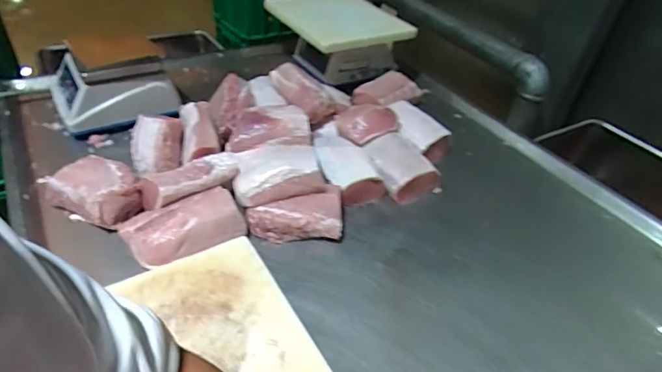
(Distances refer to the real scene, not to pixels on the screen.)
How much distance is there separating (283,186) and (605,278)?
0.696 meters

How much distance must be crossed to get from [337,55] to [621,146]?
44.20 inches

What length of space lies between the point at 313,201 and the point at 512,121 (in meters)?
1.563

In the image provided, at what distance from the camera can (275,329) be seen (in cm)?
65.8

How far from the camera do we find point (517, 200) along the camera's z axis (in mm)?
1047

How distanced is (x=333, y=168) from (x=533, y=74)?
156.4 centimetres

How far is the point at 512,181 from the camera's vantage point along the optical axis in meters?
1.090

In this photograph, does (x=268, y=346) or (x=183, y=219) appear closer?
(x=268, y=346)

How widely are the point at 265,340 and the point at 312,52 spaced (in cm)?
98.4

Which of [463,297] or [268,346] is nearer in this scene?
[268,346]

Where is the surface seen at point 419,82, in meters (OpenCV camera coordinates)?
(0.281, -0.328, 1.406)

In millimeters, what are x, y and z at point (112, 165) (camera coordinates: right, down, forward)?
(-418, -39, 843)

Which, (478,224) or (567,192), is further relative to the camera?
(567,192)

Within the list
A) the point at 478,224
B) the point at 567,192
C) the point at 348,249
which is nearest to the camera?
the point at 348,249

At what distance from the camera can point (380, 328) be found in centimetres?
70.0

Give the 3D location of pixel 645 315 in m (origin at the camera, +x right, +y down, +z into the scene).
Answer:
(0.621, 0.255, 0.873)

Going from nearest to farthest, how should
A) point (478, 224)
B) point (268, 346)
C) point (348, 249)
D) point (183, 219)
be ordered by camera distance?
point (268, 346), point (183, 219), point (348, 249), point (478, 224)

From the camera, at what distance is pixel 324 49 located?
1225 mm

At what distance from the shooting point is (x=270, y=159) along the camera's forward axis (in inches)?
34.15

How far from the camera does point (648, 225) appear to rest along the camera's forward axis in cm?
105.2

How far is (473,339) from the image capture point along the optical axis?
71.7 cm

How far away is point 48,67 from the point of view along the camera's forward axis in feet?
5.516

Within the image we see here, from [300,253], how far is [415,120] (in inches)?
18.75
